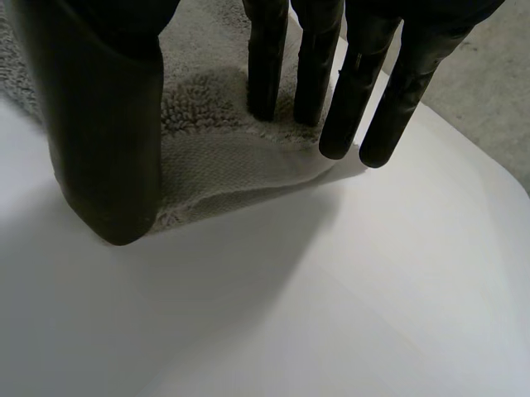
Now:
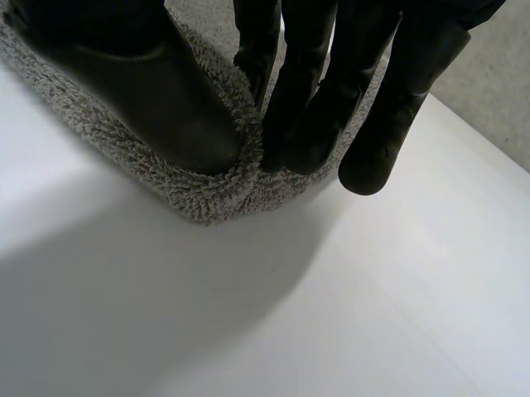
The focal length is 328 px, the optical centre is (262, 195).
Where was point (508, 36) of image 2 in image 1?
out of view
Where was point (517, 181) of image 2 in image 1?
[424, 120]
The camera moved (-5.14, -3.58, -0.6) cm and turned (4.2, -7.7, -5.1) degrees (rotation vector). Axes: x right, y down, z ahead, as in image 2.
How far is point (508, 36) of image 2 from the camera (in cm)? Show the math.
Match in image 1: out of view, so can't triangulate
Estimated depth ≈ 50.7 cm
